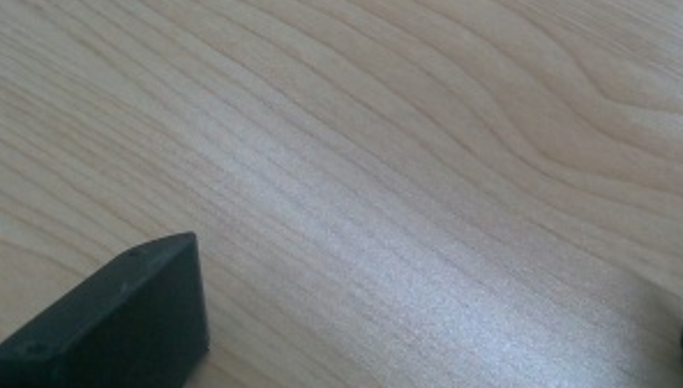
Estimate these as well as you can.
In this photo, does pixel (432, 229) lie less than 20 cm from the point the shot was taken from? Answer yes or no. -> Yes.
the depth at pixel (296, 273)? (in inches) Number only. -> 4.1
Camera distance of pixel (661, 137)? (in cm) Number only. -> 11.3
